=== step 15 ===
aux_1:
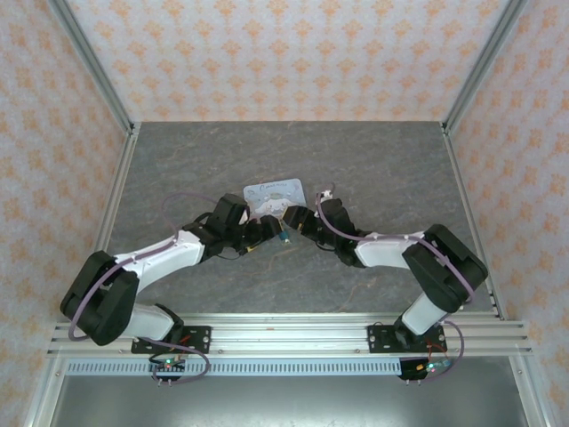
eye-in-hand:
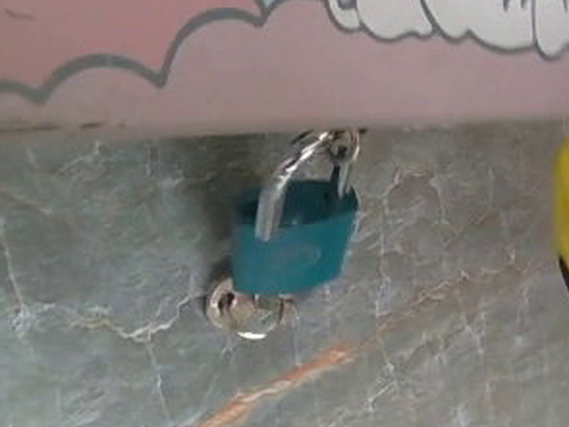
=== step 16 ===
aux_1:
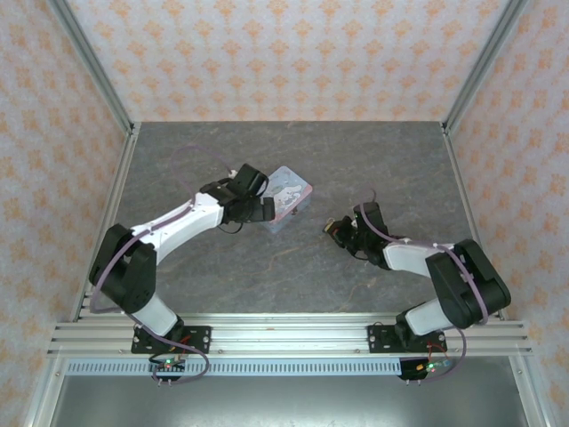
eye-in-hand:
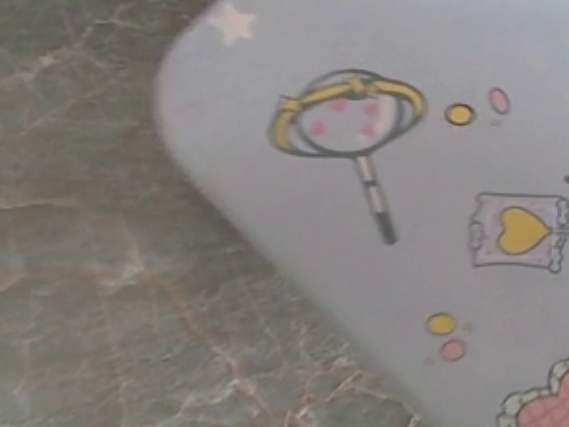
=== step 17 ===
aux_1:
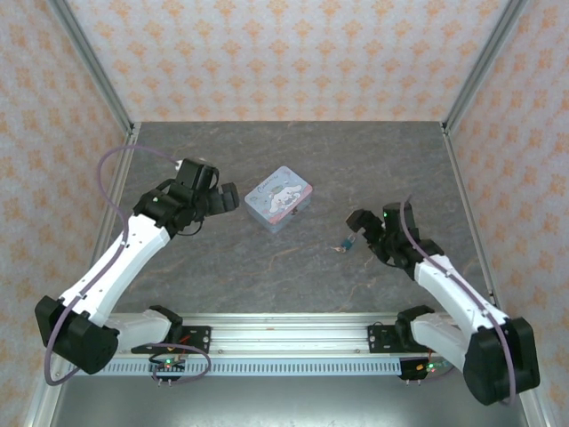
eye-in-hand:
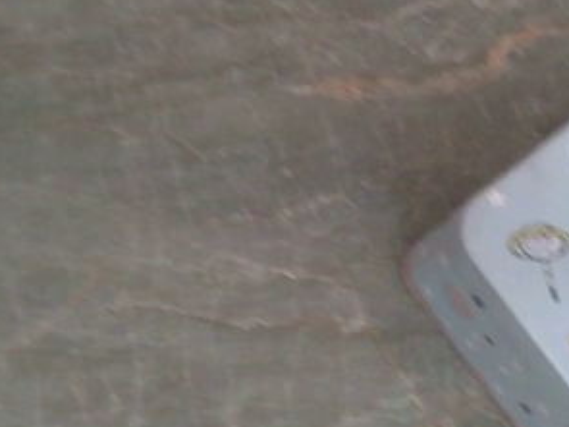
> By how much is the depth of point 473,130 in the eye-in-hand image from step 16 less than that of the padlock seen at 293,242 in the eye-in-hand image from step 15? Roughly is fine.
42 mm
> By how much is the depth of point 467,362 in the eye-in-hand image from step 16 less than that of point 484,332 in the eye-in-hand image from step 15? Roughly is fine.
130 mm
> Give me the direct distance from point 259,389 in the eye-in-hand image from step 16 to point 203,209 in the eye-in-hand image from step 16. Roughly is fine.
45 mm
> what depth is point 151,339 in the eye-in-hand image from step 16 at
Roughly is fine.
180 mm
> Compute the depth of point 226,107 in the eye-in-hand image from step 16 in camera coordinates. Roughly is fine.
109 mm
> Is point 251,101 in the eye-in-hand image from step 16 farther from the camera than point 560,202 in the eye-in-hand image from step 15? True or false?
false
